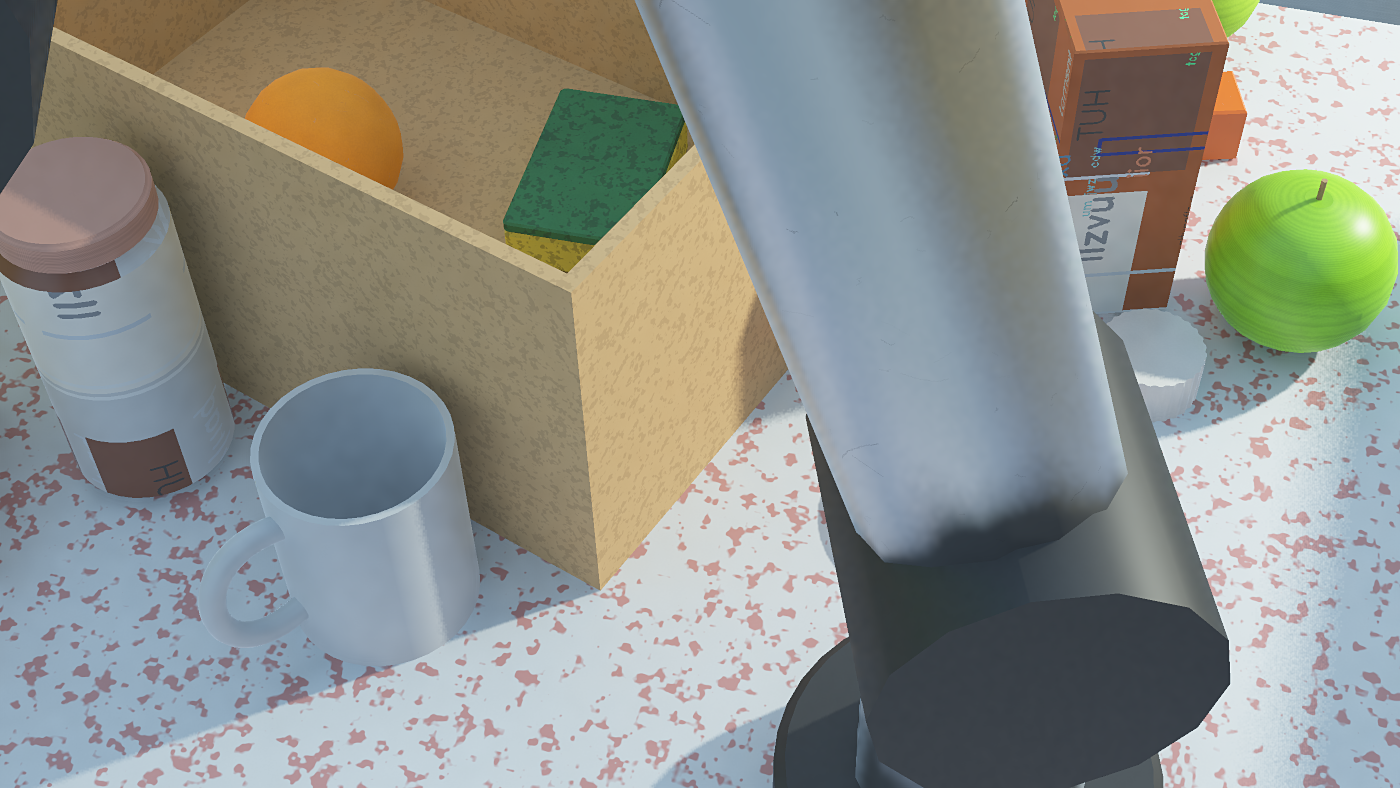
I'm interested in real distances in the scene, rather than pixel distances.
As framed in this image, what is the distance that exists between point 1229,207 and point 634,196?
10.23 inches

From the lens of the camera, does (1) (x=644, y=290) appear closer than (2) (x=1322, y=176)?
Yes

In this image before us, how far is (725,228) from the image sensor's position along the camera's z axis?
0.721 meters

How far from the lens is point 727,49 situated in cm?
38.2

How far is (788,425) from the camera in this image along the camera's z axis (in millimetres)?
820

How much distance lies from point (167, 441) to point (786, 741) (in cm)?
28.1

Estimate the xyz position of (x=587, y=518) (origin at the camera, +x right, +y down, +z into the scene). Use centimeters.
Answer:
(-4.3, 4.7, 73.3)

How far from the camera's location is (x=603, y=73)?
38.01 inches

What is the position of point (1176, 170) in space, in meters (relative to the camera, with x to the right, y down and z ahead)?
(0.196, -0.092, 0.796)

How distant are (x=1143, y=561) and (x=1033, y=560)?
3.1cm

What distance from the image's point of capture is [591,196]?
2.861ft

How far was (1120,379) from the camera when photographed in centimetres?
57.2

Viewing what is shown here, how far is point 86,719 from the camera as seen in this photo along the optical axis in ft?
2.398

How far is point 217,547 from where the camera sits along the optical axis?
783 millimetres

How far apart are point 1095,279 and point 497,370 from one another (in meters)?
0.287

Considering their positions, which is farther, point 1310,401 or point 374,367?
point 1310,401
